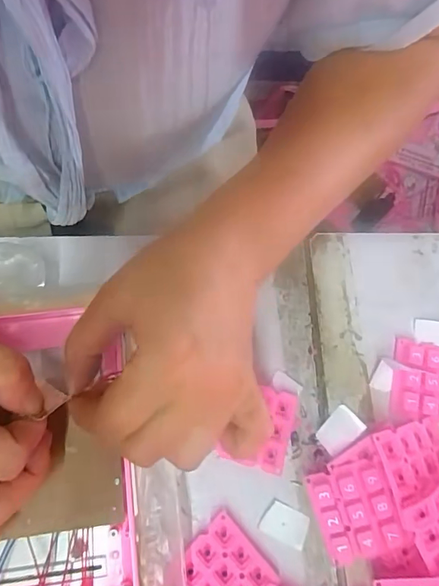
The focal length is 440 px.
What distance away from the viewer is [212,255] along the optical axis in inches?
8.45

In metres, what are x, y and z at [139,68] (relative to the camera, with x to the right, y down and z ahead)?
(-0.040, -0.111, 0.204)

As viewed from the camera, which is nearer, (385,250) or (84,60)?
(84,60)

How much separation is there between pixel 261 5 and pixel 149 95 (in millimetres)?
75

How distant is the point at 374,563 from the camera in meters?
0.285

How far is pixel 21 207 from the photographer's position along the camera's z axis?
374 mm

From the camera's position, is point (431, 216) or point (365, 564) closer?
point (365, 564)

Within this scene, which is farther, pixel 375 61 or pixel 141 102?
pixel 375 61

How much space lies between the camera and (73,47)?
0.187 m

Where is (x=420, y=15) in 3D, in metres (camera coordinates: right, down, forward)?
(0.108, -0.151, 0.234)

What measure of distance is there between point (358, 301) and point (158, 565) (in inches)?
8.20

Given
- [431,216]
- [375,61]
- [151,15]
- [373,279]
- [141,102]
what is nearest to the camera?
[151,15]

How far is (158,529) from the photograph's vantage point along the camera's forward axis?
254 mm

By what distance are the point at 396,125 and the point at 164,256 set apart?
179 millimetres

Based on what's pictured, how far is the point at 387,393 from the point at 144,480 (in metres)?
0.169

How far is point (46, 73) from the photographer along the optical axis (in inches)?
7.32

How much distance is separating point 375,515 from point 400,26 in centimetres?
28.2

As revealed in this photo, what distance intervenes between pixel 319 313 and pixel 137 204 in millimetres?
185

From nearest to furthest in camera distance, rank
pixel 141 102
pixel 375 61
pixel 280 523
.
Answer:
1. pixel 141 102
2. pixel 375 61
3. pixel 280 523

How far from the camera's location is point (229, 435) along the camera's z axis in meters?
0.233

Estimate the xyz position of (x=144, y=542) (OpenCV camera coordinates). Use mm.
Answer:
(-43, 136, 250)

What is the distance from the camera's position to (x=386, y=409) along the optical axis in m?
0.309

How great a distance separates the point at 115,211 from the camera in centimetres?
38.4
